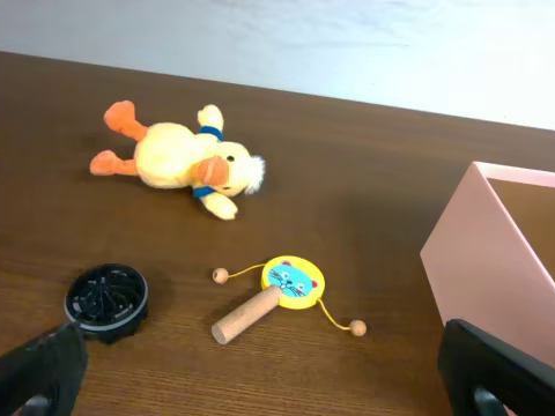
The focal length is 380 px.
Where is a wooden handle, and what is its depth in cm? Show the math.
Position in the image: (249, 312)
Edges: (215, 337), (279, 289)
Size in pixels = √((279 − 215)² + (337 − 289)²) = 80 px
Real size ≈ 5.8 cm
Depth = focal length × real size / size in pixels = 380 × 5.8 / 80 = 27.6 cm
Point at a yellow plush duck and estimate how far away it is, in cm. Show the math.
Position in the image: (183, 160)
Edges: (106, 123), (262, 177)
Size in pixels = √((262 − 106)² + (177 − 123)²) = 165 px
Real size ≈ 15.3 cm
Depth = focal length × real size / size in pixels = 380 × 15.3 / 165 = 35.2 cm
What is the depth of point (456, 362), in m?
0.088
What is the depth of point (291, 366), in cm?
24.6
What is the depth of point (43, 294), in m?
0.264
